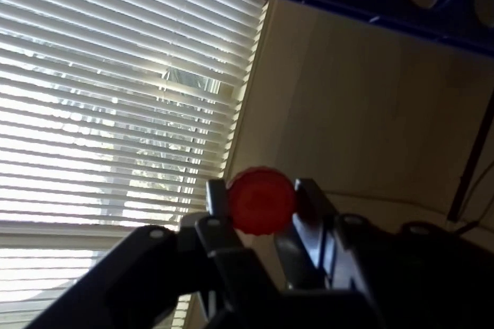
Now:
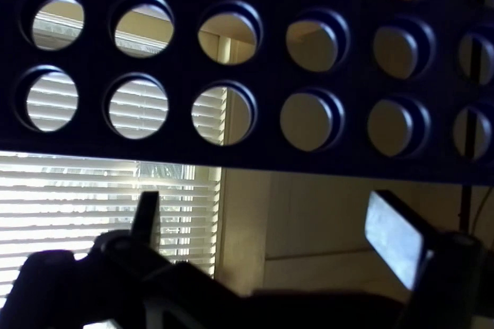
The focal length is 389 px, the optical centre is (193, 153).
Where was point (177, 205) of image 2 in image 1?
[197, 116]
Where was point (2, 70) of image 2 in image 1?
out of view
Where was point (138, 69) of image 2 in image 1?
out of view
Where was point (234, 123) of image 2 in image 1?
[266, 46]
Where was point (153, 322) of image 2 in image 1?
on the gripper
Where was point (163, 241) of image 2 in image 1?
[178, 147]
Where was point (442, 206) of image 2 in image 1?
[446, 170]
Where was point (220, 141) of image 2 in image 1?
[250, 61]
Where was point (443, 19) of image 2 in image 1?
out of view
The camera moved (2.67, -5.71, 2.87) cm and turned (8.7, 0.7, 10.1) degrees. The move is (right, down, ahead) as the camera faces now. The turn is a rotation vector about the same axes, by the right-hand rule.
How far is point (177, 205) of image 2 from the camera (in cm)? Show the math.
Match in image 1: (197, 116)
Lens distortion: small
Corrected for the turn = (197, 116) rotated by (-8.7, -0.7, -10.1) degrees = (191, 175)
Parallax in y = 175 − 205 = -30 px
Pixels from centre = 175 − 153 = 22 px
Depth = (focal length × move down − pixels from centre × move ahead) / parallax = (389 × (-5.71) − 22 × 2.87) / (-30) = (-2221.19 − 63.14) / (-30) = -2284.33 / (-30) = 76.1 cm
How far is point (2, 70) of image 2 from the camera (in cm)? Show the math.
Match in image 1: out of view, so can't triangulate
Estimated depth ≈ 15.1 cm
